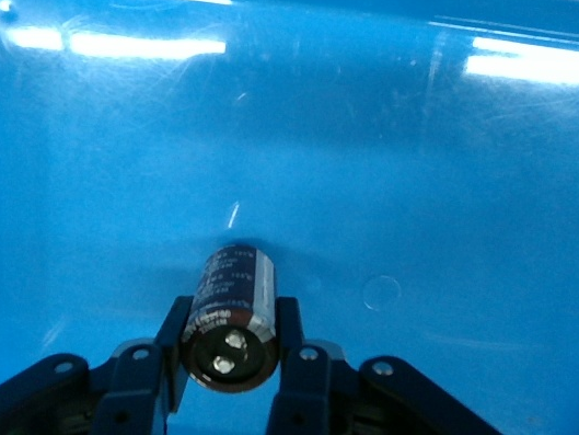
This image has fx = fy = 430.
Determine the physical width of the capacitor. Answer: Roughly 2.6 cm
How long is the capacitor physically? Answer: Roughly 5.1 cm
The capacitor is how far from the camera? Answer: Roughly 12.6 cm
